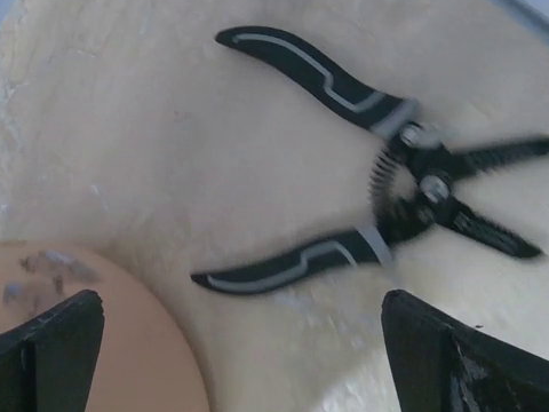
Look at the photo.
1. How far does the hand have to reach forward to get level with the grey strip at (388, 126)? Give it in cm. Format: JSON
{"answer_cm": 9.6}
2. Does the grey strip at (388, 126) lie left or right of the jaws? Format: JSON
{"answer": "right"}
